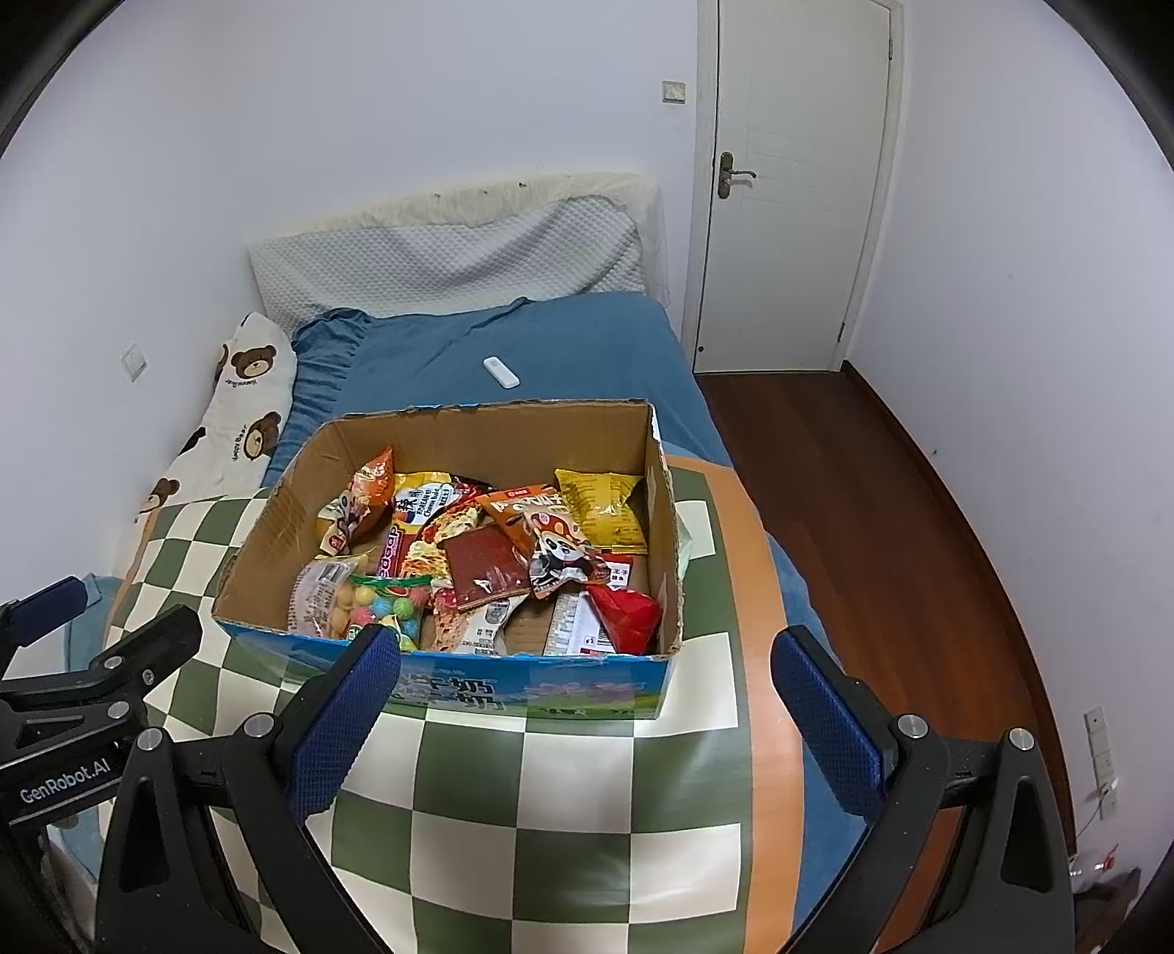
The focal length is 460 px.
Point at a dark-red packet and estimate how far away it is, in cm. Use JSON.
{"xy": [486, 568], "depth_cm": 33.1}
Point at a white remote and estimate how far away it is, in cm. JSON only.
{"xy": [495, 365], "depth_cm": 119.2}
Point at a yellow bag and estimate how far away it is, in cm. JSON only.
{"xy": [596, 498], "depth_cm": 38.7}
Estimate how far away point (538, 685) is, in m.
0.240
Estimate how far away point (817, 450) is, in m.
1.575
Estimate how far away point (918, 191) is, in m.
1.059
